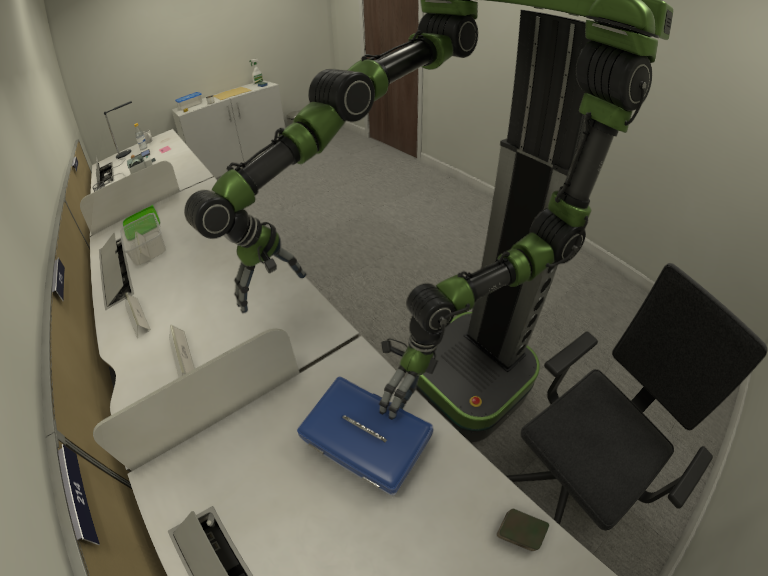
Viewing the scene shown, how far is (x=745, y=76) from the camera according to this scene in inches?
40.53

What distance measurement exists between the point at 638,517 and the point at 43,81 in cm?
400.8

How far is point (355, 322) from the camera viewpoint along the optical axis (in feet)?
6.743

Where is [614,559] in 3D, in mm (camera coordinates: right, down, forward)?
(953, 1123, 1057)

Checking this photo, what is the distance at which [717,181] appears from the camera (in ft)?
4.740

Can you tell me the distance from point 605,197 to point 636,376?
1509mm

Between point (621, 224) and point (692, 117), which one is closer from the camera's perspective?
point (692, 117)

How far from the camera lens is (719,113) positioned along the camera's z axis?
1.260 m

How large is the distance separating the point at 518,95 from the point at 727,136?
1535 millimetres

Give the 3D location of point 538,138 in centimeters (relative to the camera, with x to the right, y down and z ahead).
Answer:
(41.9, -40.6, 90.5)

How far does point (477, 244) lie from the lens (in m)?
2.528

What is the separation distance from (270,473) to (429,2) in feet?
3.832

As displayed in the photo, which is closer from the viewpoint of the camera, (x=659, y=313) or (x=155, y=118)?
(x=659, y=313)

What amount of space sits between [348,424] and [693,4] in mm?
2417

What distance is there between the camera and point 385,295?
220.0 centimetres

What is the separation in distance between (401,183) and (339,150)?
0.997 meters

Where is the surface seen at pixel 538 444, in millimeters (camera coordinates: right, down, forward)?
(494, 501, 1061)

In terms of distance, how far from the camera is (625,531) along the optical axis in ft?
3.726

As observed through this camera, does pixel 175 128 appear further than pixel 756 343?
Yes

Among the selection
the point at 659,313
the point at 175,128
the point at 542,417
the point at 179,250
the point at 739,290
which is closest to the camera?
the point at 659,313

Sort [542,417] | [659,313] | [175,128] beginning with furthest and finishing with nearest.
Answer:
[175,128]
[542,417]
[659,313]

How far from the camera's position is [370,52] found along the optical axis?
3228 mm

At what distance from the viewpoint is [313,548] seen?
63.0cm
